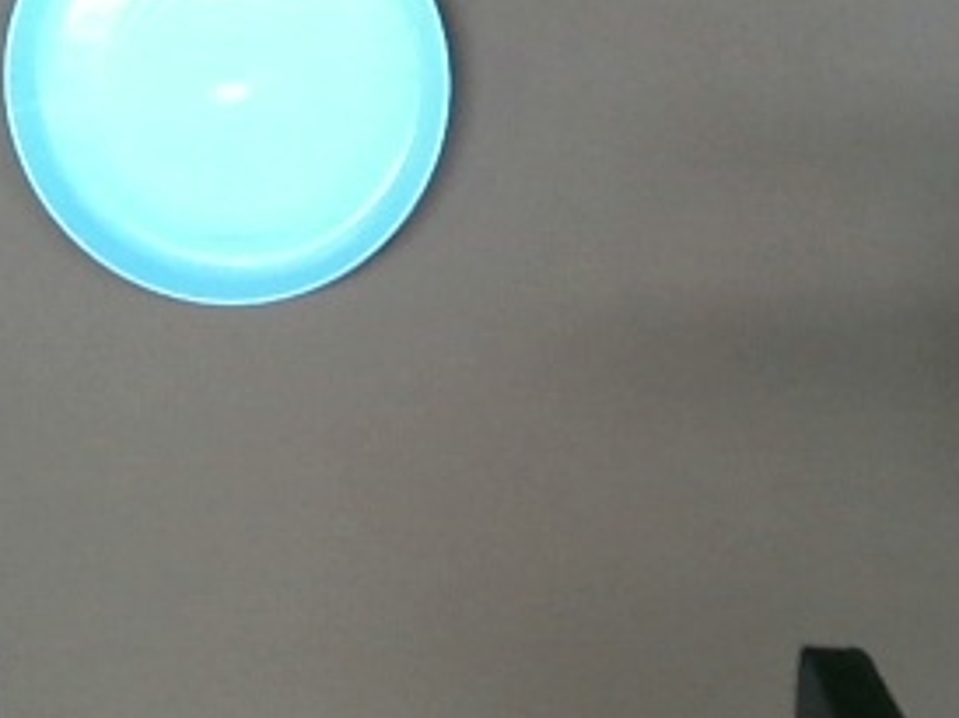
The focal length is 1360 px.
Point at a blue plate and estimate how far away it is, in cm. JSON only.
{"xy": [225, 57], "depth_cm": 57.6}
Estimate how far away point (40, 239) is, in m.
0.593
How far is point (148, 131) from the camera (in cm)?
58.2
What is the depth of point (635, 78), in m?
0.580
